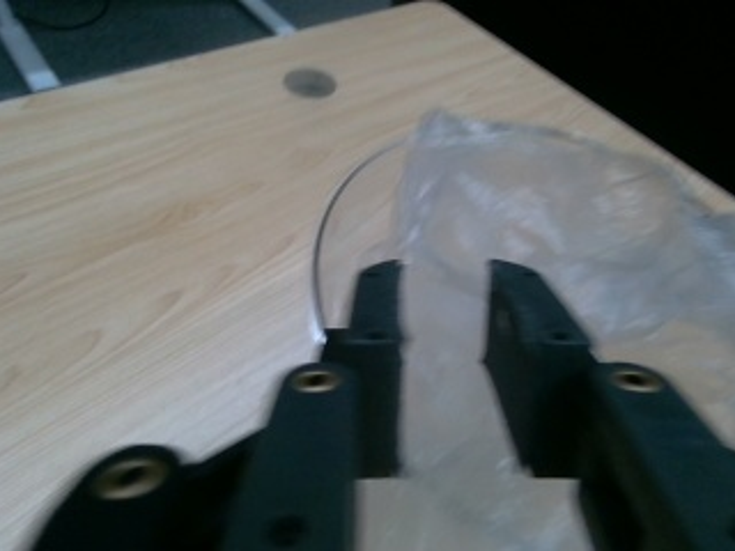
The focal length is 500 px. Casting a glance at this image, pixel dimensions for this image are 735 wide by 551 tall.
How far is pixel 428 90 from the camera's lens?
0.497 m

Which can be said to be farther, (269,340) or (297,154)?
(297,154)

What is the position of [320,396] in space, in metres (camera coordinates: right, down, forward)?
(-0.006, 0.016, 0.068)

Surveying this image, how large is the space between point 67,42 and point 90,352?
1.659 meters

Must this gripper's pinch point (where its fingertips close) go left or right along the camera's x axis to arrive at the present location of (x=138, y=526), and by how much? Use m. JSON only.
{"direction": "left", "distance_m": 0.039}

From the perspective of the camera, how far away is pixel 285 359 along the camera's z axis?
0.301 m

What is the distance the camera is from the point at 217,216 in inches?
14.27

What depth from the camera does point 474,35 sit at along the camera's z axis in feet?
1.907

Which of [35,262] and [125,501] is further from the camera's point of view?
[35,262]

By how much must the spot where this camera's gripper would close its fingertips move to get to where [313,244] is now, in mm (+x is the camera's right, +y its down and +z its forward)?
(-54, -30, 245)

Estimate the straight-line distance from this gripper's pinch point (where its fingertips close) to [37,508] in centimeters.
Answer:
23.6

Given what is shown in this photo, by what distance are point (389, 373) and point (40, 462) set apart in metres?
0.251

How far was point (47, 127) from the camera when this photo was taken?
1.296ft

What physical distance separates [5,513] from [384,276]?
9.59 inches

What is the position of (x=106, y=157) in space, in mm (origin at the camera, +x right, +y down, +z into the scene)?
(-195, -89, 384)

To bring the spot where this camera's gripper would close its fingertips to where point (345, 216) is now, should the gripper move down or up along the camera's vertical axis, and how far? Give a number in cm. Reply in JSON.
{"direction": "up", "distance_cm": 5.2}

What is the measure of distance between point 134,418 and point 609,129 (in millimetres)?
493

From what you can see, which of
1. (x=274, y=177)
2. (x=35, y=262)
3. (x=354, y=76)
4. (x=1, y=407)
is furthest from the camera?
(x=354, y=76)

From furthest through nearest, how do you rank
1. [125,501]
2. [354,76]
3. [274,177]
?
[354,76] > [274,177] > [125,501]

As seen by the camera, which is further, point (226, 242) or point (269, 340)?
point (226, 242)

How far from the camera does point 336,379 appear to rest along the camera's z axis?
7.2 cm

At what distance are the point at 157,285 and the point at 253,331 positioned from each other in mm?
70

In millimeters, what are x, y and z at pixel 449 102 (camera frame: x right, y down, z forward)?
(81, -171, 488)

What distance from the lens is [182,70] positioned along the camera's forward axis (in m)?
0.463

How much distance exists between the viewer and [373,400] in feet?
0.256

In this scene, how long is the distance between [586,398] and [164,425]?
25.1 centimetres

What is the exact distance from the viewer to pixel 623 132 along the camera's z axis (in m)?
0.499
